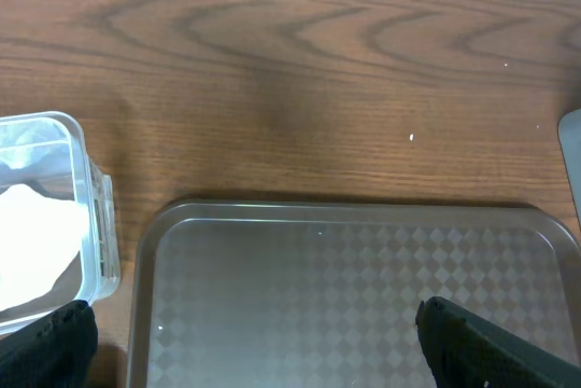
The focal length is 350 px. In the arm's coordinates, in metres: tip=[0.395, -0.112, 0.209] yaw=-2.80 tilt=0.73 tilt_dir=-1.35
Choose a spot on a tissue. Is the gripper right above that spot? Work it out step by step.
Tissue: pixel (11, 237)
Going straight down, the gripper lands at: (224, 299)
Gap right in the image ≈ -0.177 m
Gap up in the image ≈ 0.047 m
Image right, in the arm's axes = (cos(yaw), sin(yaw)) = (cos(-2.80), sin(-2.80)) = (-0.942, -0.335)
Image up, in the arm's axes = (-sin(yaw), cos(yaw)) = (0.335, -0.942)
Move = gap right · image right + gap up · image up = -0.177 · (-0.942, -0.335) + 0.047 · (0.335, -0.942) = (0.182, 0.015) m
New position = tip + move = (0.395, -0.112) + (0.182, 0.015) = (0.577, -0.097) m
Distance to move = √(0.182² + 0.015²) = 0.183 m
Lined up (within 0.02 m)? 0.183 ≥ 0.02, so no
